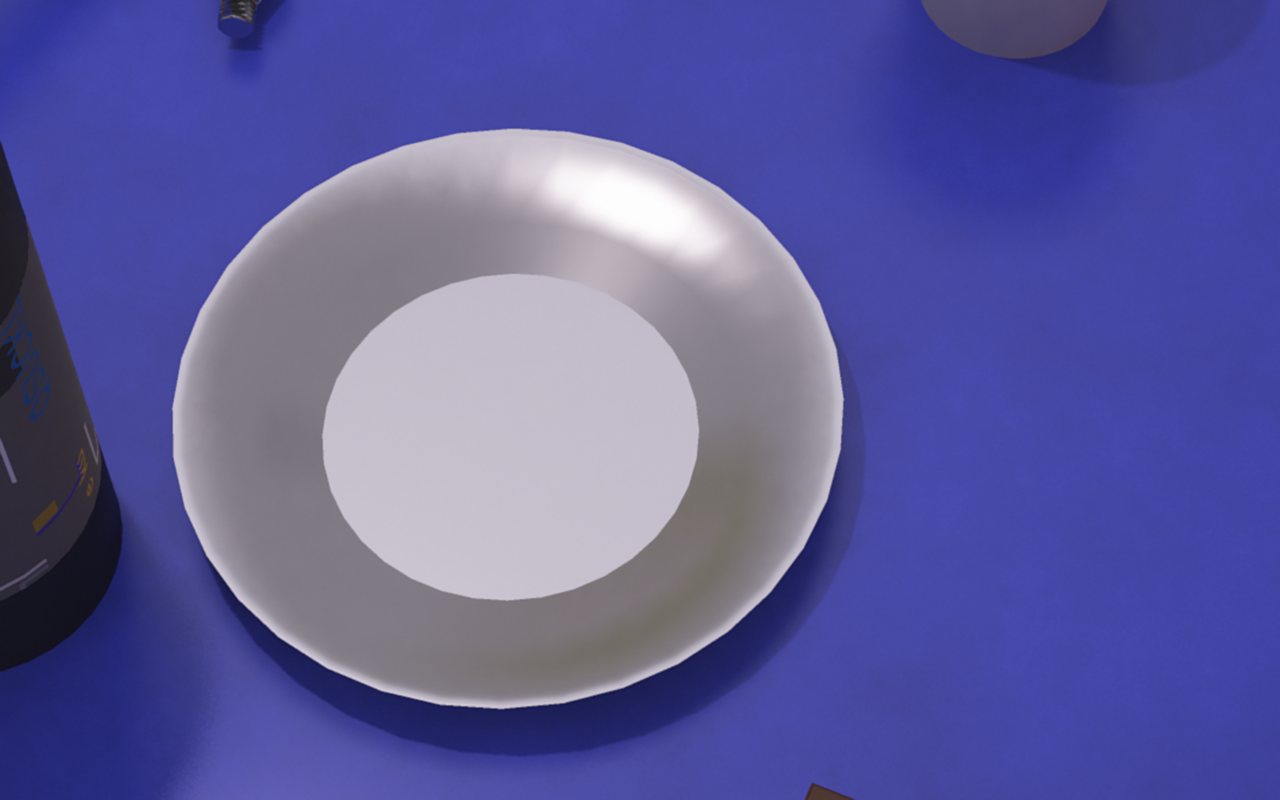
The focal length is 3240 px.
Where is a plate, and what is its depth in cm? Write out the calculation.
Location: (507, 418)
Opposite edges: (174, 448), (841, 388)
Apparent size = √((841 - 174)² + (448 - 388)²) = 670 px
Actual size ≈ 19.8 cm
Depth = focal length · actual size / apparent size = 3240 · 19.8 / 670 = 95.7 cm
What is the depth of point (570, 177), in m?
1.010
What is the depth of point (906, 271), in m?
1.010
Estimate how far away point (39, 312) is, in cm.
84.8
